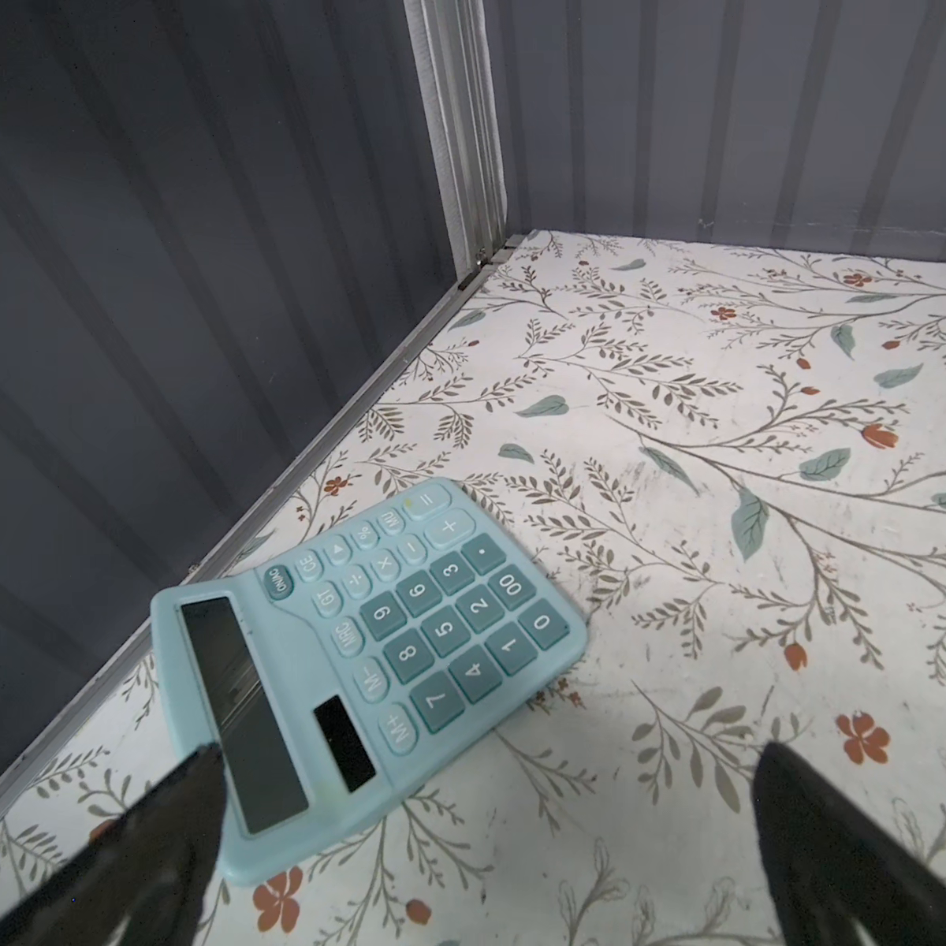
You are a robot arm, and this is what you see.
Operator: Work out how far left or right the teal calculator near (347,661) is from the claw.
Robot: Left by 0.053 m
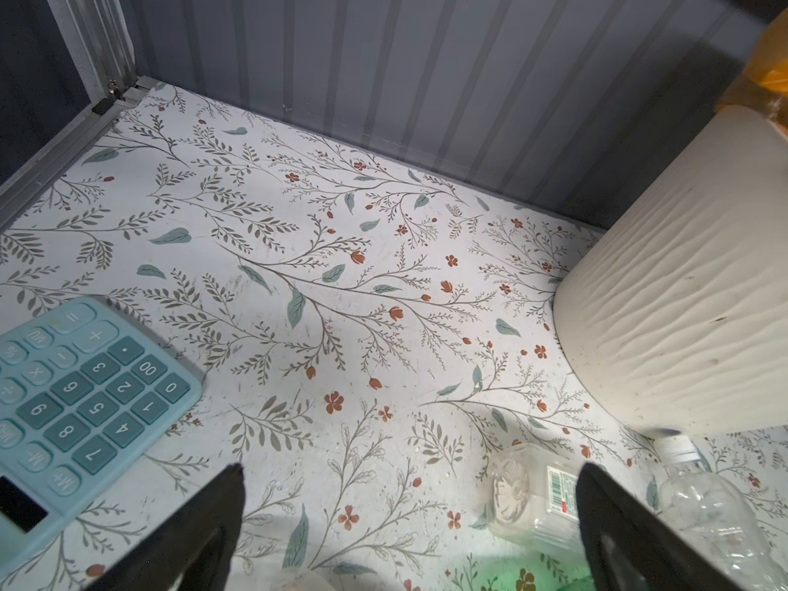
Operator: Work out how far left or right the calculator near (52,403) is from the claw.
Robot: Left by 0.218 m
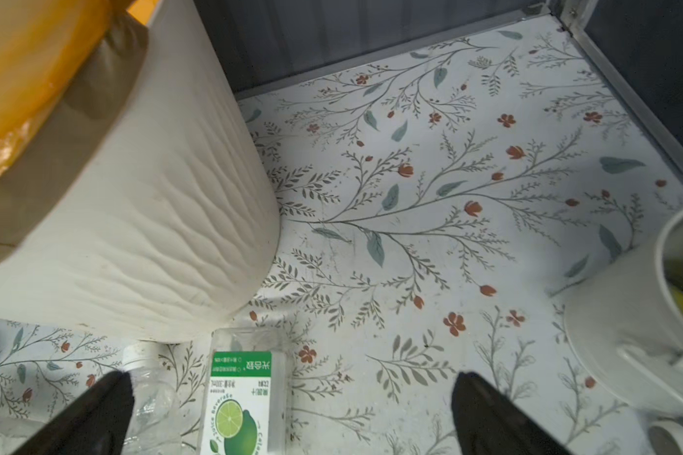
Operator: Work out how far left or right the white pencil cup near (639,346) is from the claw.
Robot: Right by 0.184 m
